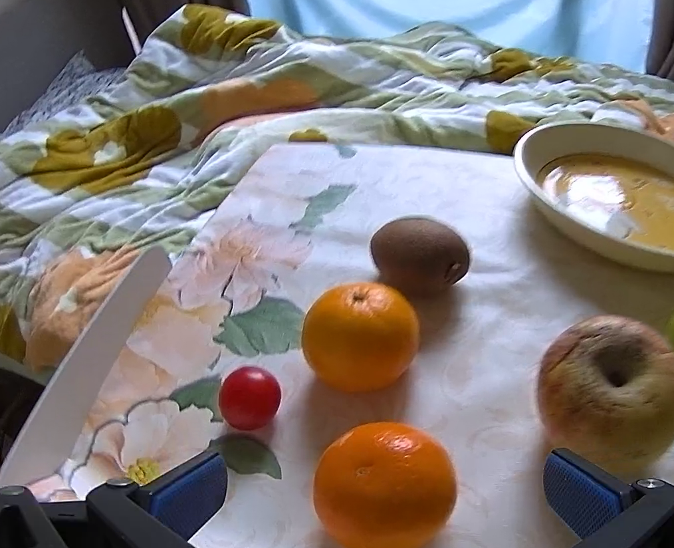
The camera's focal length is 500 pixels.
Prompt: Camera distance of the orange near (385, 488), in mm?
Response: About 168 millimetres.

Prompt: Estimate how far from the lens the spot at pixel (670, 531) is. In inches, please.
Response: About 2.7 inches.

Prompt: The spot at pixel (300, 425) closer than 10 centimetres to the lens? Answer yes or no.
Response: No.

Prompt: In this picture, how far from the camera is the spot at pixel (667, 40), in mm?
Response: About 1116 millimetres.

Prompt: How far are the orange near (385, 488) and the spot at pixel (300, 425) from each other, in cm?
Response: About 7.9 centimetres.

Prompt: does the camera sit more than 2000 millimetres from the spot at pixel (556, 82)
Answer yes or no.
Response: No.

